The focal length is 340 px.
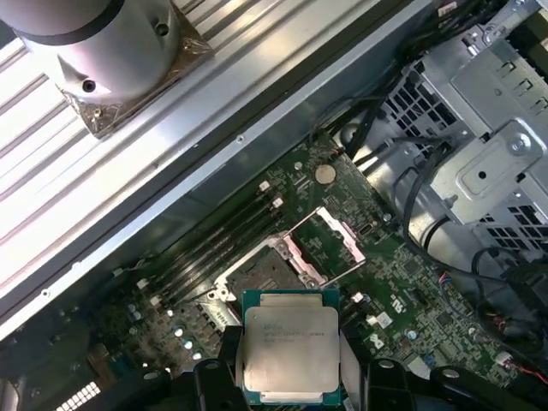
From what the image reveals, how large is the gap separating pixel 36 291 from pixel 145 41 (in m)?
0.24

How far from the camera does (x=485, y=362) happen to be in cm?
32.0

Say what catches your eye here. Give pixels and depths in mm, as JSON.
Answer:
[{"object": "green board", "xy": [419, 300], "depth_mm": 325}, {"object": "chip", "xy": [288, 354], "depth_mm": 153}]

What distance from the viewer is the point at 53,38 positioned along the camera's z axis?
273mm

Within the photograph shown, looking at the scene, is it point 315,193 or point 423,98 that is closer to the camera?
point 423,98

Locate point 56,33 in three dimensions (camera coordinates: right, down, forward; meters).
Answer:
(-0.171, -0.139, 0.267)

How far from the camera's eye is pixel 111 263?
0.26 m

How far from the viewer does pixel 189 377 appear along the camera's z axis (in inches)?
4.30

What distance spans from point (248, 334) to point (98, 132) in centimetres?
30.1

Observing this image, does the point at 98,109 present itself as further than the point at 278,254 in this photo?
Yes

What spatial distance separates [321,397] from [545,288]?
0.21 metres

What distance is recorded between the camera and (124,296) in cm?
33.2

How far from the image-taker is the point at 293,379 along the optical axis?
0.497 feet

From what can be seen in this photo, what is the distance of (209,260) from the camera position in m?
0.33

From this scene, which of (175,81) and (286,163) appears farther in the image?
(175,81)

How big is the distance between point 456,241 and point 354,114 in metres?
0.17

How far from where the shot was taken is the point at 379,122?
0.36 m

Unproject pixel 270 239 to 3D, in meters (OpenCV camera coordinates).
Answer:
(-0.002, 0.029, 0.331)
